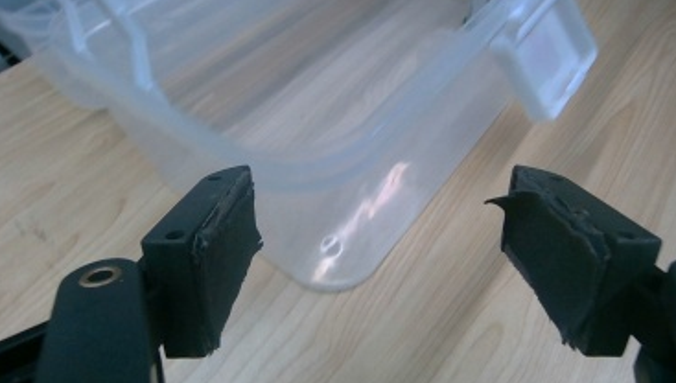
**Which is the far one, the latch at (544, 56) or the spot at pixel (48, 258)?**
The spot at pixel (48, 258)

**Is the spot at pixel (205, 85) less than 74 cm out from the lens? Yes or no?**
Yes

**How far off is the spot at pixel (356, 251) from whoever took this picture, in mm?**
Roughly 217 mm

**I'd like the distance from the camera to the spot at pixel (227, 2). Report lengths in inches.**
Roughly 16.7 in

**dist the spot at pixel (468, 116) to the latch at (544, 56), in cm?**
Roughly 7.9 cm

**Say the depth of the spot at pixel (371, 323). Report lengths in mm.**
Roughly 192 mm

